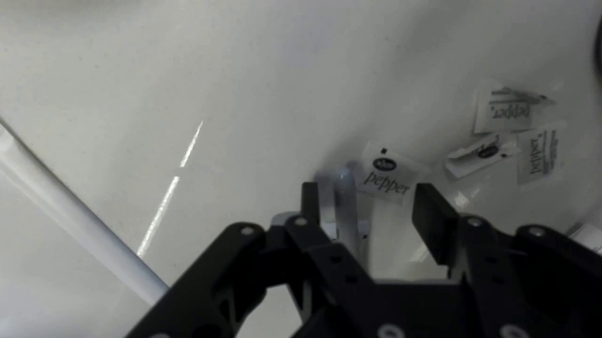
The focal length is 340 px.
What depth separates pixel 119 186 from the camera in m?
0.161

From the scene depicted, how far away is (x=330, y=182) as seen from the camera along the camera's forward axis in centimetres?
17.6

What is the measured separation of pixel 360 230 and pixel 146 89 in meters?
0.126

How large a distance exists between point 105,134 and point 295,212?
9.5 centimetres

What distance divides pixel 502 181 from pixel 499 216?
0.023 meters

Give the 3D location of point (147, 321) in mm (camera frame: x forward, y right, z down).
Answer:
(80, -36, 35)

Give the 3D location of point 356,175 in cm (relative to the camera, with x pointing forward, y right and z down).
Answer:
(17.6, 2.7, 0.3)

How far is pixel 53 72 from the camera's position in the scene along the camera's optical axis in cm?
13.6

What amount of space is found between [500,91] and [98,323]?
0.809ft

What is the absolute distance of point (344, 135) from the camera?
165mm

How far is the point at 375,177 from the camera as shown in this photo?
17.8 cm

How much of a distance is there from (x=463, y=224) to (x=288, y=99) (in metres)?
0.087

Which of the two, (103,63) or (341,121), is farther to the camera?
(341,121)

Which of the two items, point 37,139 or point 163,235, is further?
point 163,235

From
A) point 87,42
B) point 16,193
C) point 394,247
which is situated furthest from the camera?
point 394,247

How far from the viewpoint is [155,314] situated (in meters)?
0.082

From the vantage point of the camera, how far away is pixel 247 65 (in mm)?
145

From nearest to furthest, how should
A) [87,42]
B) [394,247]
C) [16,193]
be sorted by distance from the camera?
[87,42] → [16,193] → [394,247]

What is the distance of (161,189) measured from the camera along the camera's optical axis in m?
0.165

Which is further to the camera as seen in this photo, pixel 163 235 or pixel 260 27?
pixel 163 235

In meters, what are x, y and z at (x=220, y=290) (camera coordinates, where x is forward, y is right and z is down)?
(0.091, -0.022, 0.032)

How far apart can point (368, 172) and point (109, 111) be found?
4.80 inches

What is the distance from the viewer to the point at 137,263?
0.182m
